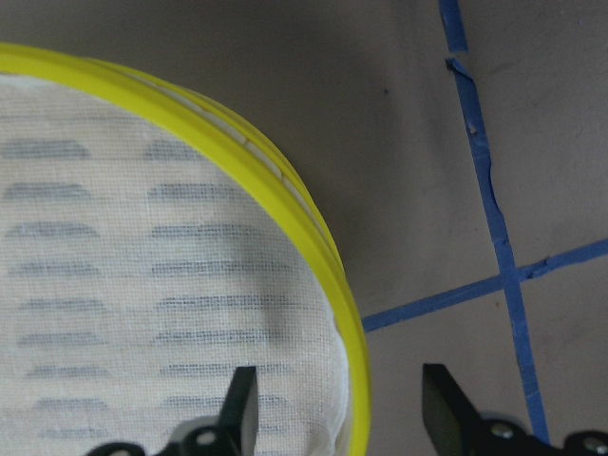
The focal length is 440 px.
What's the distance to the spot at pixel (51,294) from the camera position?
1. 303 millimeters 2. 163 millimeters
2.
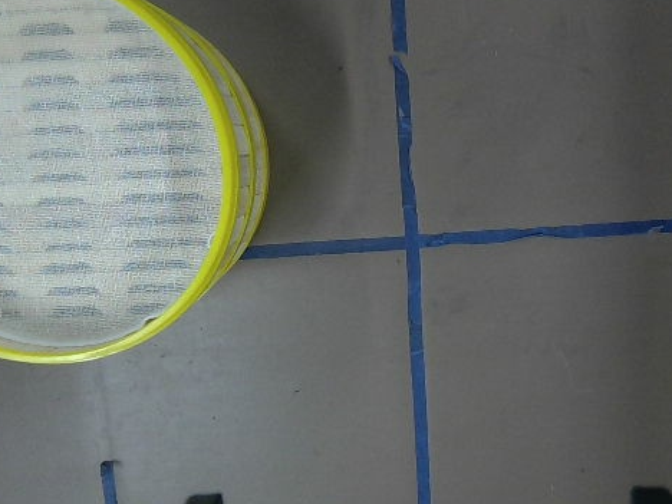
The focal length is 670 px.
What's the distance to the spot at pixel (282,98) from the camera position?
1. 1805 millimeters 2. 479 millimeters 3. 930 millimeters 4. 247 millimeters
2.
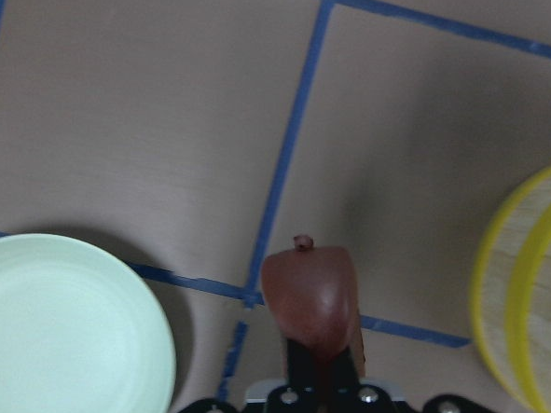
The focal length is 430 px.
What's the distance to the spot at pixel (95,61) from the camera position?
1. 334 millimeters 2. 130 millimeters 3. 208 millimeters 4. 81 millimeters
1.
